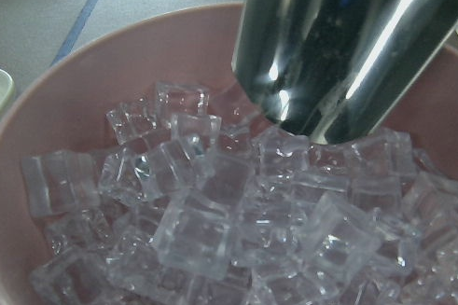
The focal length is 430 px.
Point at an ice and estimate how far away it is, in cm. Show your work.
Pixel: (60, 178)
Endpoints: (27, 188), (95, 175)
Size in pixels = √((95 - 27)² + (188 - 175)²) = 69 px
Real size ≈ 2.9 cm
Depth = focal length × real size / size in pixels = 430 × 2.9 / 69 = 18.1 cm
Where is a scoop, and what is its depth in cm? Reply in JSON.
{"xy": [329, 52], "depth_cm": 15.3}
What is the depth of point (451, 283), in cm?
15.5
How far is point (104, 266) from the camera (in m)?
0.166
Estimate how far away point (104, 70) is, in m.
0.206
